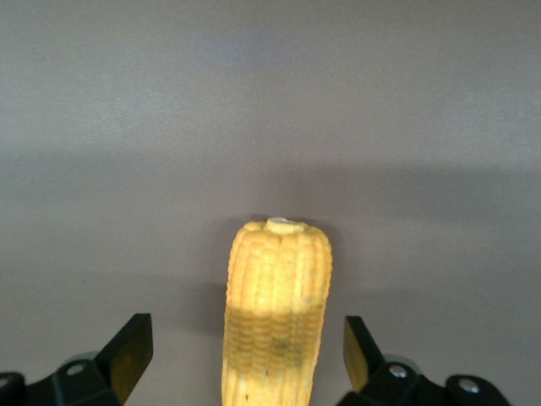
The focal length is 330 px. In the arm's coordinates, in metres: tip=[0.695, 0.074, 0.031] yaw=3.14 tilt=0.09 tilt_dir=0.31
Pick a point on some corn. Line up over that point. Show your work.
Corn: at (275, 296)
Where the gripper would land: (251, 323)
Gap right in the image ~ 0.014 m
Gap up in the image ~ 0.020 m
Image right, in the arm's axes = (cos(yaw), sin(yaw)) = (cos(3.14), sin(3.14)) = (-1.000, 0.002)
Image up, in the arm's axes = (-sin(yaw), cos(yaw)) = (-0.002, -1.000)
Move = gap right * image right + gap up * image up = 0.014 * (-1.000, 0.002) + 0.020 * (-0.002, -1.000) = (-0.014, -0.020) m
Target = tip + move = (0.695, 0.074) + (-0.014, -0.020) = (0.681, 0.054) m
Length of the move = sqrt((-0.014)**2 + (-0.020)**2) = 0.024 m
Lined up before moving (within 0.02 m)? 0.024 >= 0.02, so no
